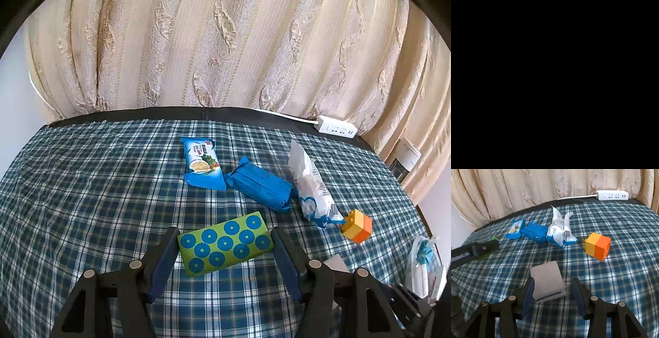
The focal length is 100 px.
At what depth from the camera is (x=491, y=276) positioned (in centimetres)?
19.4

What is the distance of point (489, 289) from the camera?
169mm

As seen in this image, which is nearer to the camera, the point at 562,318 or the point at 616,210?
the point at 562,318

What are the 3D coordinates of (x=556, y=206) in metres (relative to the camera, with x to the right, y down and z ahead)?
(0.010, -0.207, 0.393)

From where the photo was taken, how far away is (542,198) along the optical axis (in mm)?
426

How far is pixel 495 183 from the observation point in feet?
1.05

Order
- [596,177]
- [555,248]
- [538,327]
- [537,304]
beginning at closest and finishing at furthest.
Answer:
[538,327] < [537,304] < [555,248] < [596,177]

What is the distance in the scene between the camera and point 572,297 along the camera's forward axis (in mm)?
132

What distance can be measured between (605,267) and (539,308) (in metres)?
0.13

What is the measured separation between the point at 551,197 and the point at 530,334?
0.51m

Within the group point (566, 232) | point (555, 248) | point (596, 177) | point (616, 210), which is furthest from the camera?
point (596, 177)

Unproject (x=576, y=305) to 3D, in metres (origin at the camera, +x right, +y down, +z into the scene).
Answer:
(0.031, 0.074, 0.122)

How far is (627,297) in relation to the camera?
0.344ft

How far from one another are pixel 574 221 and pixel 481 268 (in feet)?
1.02

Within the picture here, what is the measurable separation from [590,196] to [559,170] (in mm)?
180

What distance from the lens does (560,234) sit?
0.18 meters

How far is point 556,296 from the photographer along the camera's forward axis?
132 millimetres

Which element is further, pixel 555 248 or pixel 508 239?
pixel 508 239

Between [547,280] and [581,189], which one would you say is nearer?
[547,280]

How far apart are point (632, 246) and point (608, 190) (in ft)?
1.14

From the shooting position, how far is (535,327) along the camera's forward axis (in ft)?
0.36

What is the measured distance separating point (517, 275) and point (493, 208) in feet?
1.63

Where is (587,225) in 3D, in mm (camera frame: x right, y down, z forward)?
(88, -74, 243)
